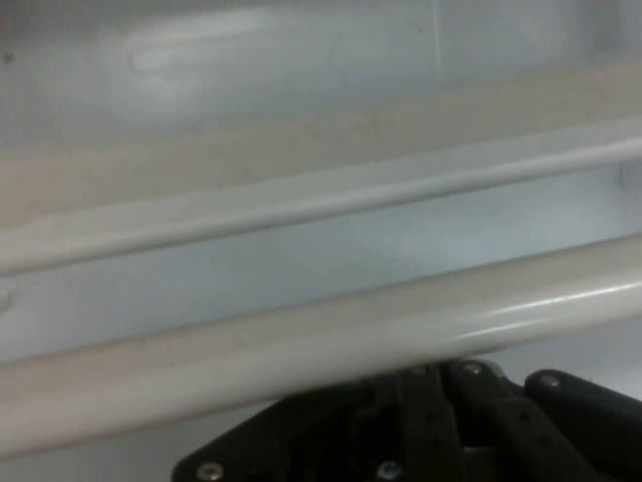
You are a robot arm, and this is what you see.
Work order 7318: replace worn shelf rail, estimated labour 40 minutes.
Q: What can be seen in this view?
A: Two long pale bars, a light bluish-grey surface behind them, and part of a black gripper with metal screws.
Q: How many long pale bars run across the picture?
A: Two bars.
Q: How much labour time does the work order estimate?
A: The work order estimates 40 minutes of labour.
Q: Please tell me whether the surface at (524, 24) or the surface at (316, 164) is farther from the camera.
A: The surface at (524, 24)
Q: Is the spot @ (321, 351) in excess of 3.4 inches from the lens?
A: Yes
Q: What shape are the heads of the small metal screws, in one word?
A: Round
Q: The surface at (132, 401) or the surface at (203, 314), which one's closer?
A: The surface at (132, 401)
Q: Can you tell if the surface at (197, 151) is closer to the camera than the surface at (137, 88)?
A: Yes
